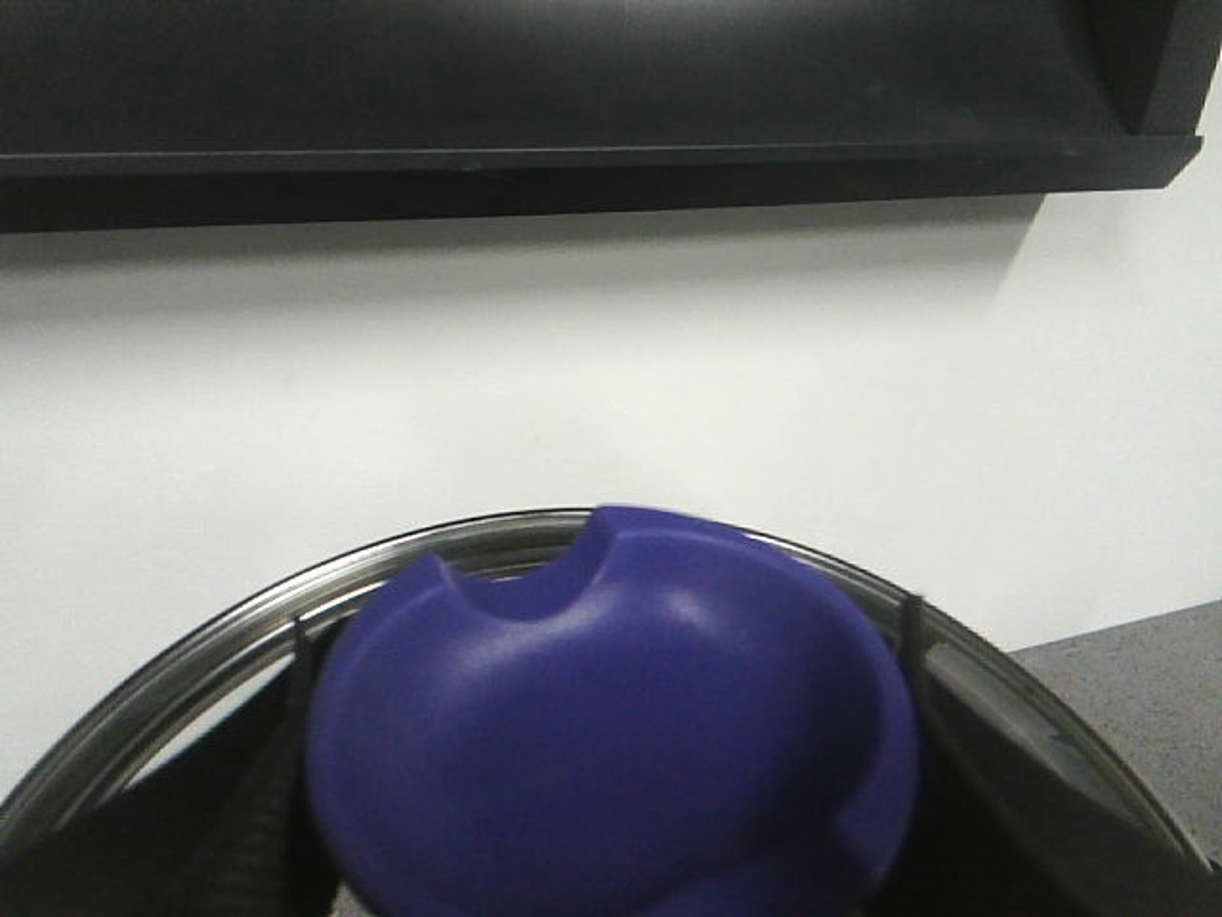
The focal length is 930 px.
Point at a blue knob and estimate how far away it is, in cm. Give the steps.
Pixel: (659, 725)
Edge pixels: (312, 711), (911, 711)
Apparent size = 911 - 312 = 599 px
Real size ≈ 5.3 cm
Depth = focal length * real size / apparent size = 930 * 5.3 / 599 = 8.2 cm
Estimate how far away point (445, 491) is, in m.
0.420
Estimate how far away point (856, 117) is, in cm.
37.6
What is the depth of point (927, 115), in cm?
39.0
